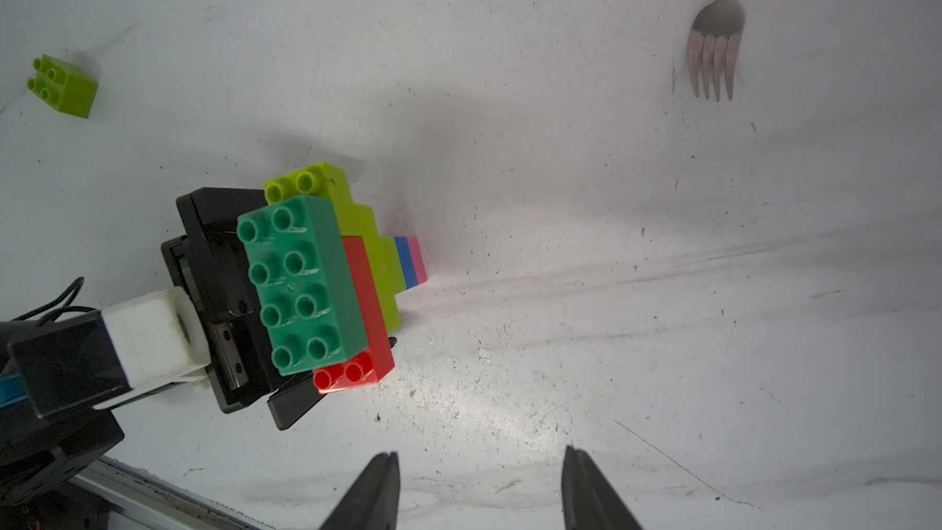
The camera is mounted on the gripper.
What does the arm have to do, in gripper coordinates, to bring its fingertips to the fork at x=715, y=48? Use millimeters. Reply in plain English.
In the end effector's own frame, reaching the fork at x=715, y=48 takes a move of 138 millimeters to the right, 107 millimeters up and 177 millimeters forward.
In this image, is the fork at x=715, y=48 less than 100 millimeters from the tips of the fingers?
no
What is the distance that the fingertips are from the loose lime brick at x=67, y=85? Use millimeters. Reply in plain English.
Straight-line range from the fingertips to the loose lime brick at x=67, y=85: 428 millimeters.
